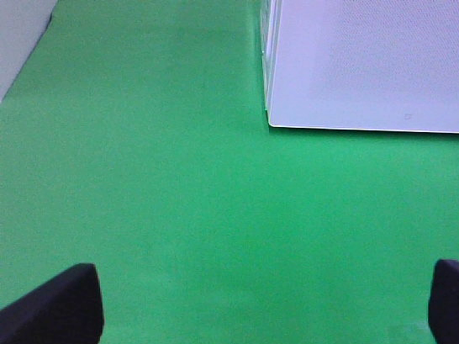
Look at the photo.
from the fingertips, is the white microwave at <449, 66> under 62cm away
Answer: Yes
